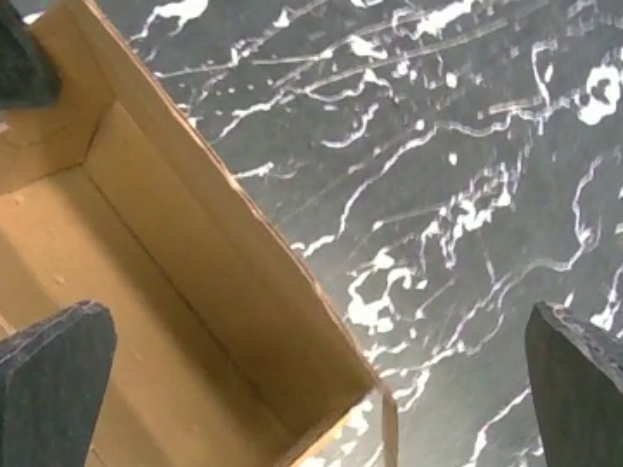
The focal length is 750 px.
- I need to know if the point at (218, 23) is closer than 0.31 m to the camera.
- no
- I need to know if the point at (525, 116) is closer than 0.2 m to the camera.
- no
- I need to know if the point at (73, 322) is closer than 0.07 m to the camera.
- no
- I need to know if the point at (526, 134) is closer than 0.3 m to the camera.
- no
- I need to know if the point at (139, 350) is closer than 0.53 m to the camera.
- yes
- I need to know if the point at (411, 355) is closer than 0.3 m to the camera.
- no
